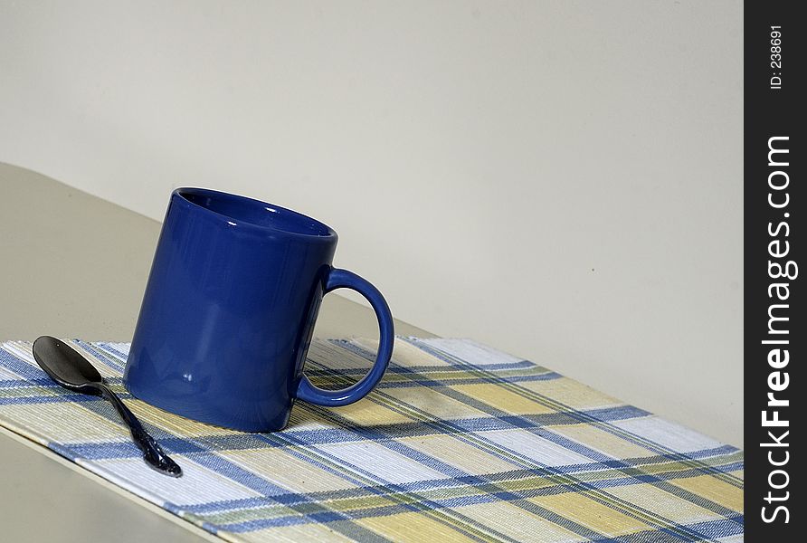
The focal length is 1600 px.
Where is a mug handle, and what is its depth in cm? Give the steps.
Location: (380, 357)
Edge pixels: (338, 405), (369, 282)
Size in pixels = √((369 - 338)² + (405 - 282)²) = 127 px
True size ≈ 6.4 cm
Depth = focal length · true size / size in pixels = 1600 · 6.4 / 127 = 80.6 cm
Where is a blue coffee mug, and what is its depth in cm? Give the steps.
Location: (240, 313)
Edge pixels: (215, 422), (264, 204)
Size in pixels = √((264 - 215)² + (422 - 204)²) = 223 px
True size ≈ 10.9 cm
Depth = focal length · true size / size in pixels = 1600 · 10.9 / 223 = 78.2 cm
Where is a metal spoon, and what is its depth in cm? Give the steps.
Location: (95, 385)
Edge pixels: (39, 338), (180, 475)
Size in pixels = √((180 - 39)² + (475 - 338)²) = 197 px
True size ≈ 9.8 cm
Depth = focal length · true size / size in pixels = 1600 · 9.8 / 197 = 79.6 cm
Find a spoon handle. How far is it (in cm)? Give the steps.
Location: (141, 435)
Edge pixels: (99, 383), (174, 476)
Size in pixels = √((174 - 99)² + (476 - 383)²) = 119 px
True size ≈ 5.5 cm
Depth = focal length · true size / size in pixels = 1600 · 5.5 / 119 = 73.9 cm
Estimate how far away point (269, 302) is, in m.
0.776
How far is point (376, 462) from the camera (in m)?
0.797
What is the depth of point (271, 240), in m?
0.768
